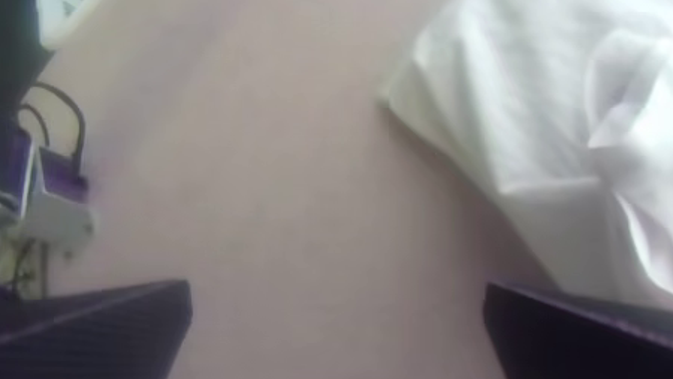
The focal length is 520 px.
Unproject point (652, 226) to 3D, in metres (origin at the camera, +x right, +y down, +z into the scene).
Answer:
(0.093, 0.012, 0.130)

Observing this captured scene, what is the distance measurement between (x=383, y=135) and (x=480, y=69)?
0.082m

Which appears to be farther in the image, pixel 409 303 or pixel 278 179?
pixel 278 179

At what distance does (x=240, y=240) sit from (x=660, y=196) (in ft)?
0.866

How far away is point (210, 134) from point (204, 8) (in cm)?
13.8

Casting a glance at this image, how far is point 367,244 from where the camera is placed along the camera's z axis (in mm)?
290

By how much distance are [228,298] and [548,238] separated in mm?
206

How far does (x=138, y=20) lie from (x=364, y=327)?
1.332 feet

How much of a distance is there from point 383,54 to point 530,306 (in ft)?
0.844

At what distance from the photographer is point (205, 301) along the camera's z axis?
33.7cm

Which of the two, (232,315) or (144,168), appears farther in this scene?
(144,168)

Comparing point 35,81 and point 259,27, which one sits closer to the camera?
point 259,27

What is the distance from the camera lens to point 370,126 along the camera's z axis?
0.312 metres

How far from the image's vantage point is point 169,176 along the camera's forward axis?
0.392 m

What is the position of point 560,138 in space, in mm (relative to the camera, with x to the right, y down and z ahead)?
(99, -22, 213)

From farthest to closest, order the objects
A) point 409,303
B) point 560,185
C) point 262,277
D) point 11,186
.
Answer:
point 11,186 → point 262,277 → point 409,303 → point 560,185

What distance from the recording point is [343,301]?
28.7 cm

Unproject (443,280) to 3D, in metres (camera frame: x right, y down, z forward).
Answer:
(0.055, 0.048, 0.261)

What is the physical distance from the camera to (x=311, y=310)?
29.5cm

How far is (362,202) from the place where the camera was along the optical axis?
0.299 m

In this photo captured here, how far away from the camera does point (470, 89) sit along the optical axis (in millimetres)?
240

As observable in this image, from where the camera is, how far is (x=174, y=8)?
1.532 feet

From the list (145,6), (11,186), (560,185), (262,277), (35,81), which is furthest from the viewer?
(35,81)
